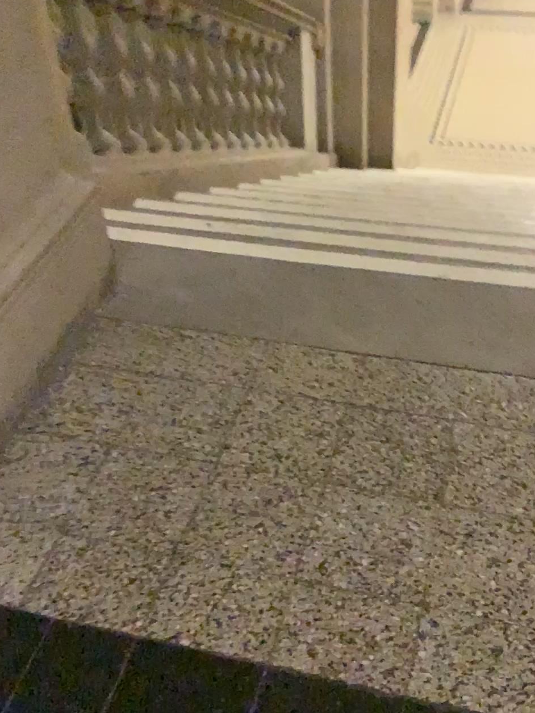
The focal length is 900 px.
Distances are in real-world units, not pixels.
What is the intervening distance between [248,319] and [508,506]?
69 cm

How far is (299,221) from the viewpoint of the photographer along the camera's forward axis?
2590 mm

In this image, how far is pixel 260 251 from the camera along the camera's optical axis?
7.18 ft

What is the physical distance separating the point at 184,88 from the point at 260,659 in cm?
274

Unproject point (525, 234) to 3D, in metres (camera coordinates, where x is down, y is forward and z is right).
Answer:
(-0.38, 2.74, 0.79)

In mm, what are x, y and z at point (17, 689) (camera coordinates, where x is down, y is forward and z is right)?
(479, 1333, -359)

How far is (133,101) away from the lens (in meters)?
3.21

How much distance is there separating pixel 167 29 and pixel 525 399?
2327 mm

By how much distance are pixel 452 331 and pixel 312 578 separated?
67cm

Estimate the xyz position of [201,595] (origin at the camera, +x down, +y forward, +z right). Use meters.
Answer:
(0.37, 1.42, -0.10)

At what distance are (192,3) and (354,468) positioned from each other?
2.57 meters

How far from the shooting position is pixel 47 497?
5.26ft

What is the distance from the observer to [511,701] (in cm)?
126

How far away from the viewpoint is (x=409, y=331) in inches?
74.0

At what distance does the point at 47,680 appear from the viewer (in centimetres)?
134

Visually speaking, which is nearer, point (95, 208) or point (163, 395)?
point (163, 395)

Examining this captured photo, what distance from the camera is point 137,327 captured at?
196 cm

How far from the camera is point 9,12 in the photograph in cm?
156

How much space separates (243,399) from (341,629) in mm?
541
